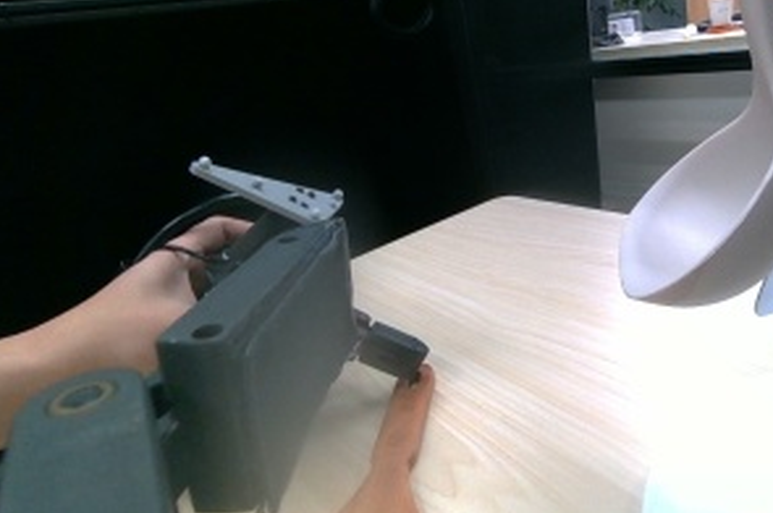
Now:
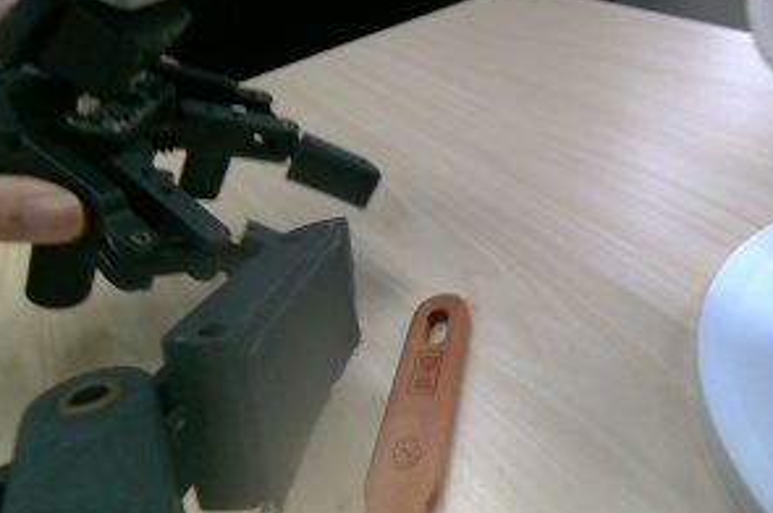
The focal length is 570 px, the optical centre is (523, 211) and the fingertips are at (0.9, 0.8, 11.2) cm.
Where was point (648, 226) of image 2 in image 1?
[607, 408]
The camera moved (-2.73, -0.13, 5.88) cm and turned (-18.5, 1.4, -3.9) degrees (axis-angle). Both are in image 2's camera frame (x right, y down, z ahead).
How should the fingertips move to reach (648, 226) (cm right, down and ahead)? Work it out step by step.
Match in image 1: (607, 408)
Lens distortion: small
With the camera's turn undone = (607, 408) rotated by (18.5, -1.4, 3.9) degrees = (582, 221)
Disparity in x = 582 − 648 = -66 px
Pixels from centre = 582 − 523 = 59 px
Depth = (focal length × move right − pixels from centre × move ahead) / disparity = (570 × (-2.73) − 59 × 5.88) / (-66) = (-1556.1 − 346.92) / (-66) = -1903.02 / (-66) = 28.8 cm
Right of the camera = (x − centre x) × depth / focal length = (648 − 523) × 28.8 / 570 = 6.3 cm
Down from the camera = (y − centre y) × depth / focal length = (226 − 211) × 28.8 / 570 = 0.8 cm
From the fingertips = (right, down, depth) − fingertips = (6.3, 0.8, 28.8) − (0.9, 0.8, 11.2) = (5.4, 0.0, 17.6) cm
If I closed now, would that point be between the fingertips? no
